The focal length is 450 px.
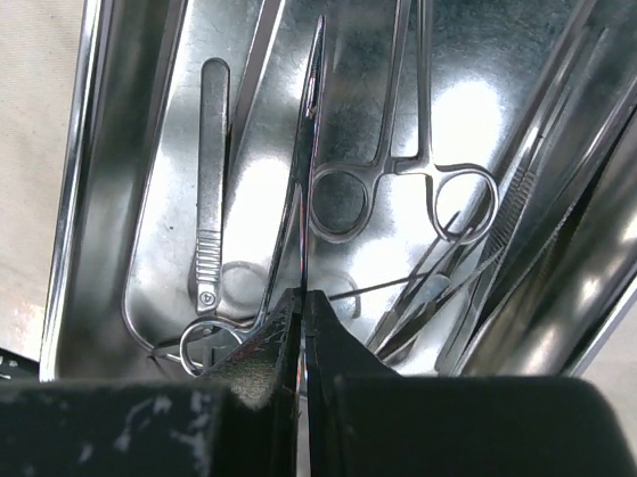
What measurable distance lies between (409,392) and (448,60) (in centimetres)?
13.2

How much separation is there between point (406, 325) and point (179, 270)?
0.303ft

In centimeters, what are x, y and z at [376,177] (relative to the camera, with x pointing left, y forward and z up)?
(-2.0, 15.7, 2.2)

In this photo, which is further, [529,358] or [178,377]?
[178,377]

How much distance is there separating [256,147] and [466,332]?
10.9cm

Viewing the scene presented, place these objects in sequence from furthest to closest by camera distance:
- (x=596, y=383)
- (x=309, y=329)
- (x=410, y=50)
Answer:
(x=596, y=383)
(x=410, y=50)
(x=309, y=329)

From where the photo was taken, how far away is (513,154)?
0.152 m

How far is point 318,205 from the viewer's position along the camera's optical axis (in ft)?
0.529

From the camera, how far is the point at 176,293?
0.179 meters

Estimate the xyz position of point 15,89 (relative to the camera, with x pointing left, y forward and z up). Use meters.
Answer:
(0.104, 0.151, 0.051)

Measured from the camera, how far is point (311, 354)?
0.092 m

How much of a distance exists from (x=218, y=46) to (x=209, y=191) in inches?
1.90

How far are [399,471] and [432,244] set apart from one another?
0.463 ft

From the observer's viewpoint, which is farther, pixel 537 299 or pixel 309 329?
pixel 537 299

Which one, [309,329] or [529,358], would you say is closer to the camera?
[309,329]

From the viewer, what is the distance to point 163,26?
141mm

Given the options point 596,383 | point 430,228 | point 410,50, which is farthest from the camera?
point 596,383

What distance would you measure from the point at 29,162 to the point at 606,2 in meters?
0.199

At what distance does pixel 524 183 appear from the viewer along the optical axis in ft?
0.509

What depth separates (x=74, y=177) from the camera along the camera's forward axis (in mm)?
118

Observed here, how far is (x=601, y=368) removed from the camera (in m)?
0.183

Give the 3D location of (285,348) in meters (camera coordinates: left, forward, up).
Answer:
(0.007, 0.094, -0.023)

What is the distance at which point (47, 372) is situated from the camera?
0.141 meters
